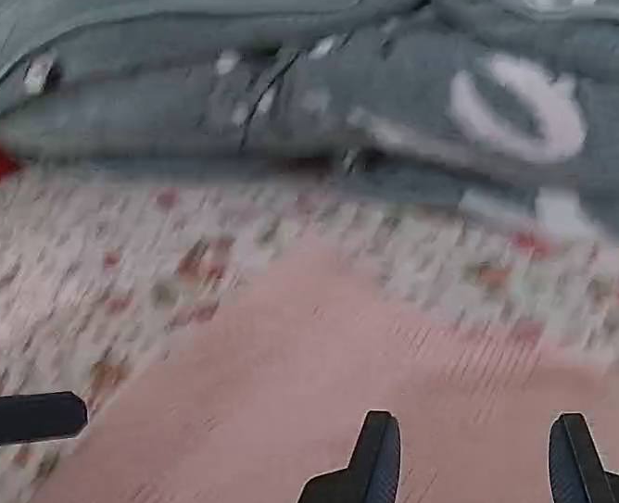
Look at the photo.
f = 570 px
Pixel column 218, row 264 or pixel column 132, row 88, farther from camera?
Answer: Pixel column 132, row 88
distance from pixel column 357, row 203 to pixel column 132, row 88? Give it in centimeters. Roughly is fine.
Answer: 26 cm
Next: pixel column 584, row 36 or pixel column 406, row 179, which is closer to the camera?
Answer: Pixel column 584, row 36
